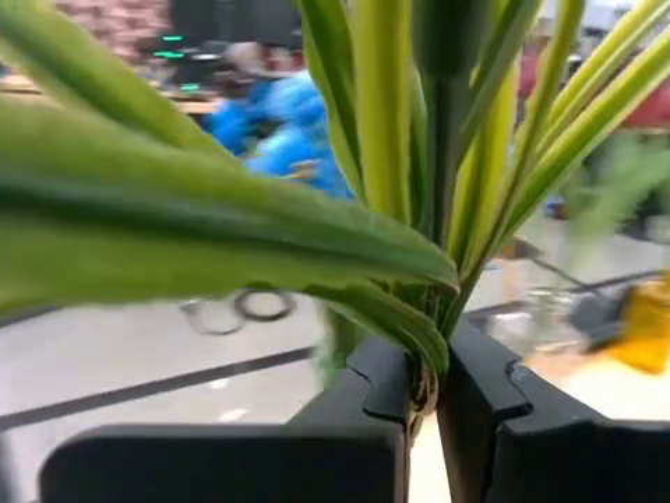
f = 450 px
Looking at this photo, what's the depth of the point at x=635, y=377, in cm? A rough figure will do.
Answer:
The camera is 52 cm from the point at x=635, y=377.
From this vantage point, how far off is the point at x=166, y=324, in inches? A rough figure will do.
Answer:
Estimated at 78 in.
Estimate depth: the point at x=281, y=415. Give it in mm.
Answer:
Roughly 1560 mm from the viewpoint.
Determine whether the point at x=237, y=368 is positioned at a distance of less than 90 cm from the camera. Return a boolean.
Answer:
false
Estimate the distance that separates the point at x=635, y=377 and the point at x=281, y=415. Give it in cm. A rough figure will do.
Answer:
It comes to 125 cm.
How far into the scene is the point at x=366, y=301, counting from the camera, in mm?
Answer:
The point at x=366, y=301 sits about 74 mm away.
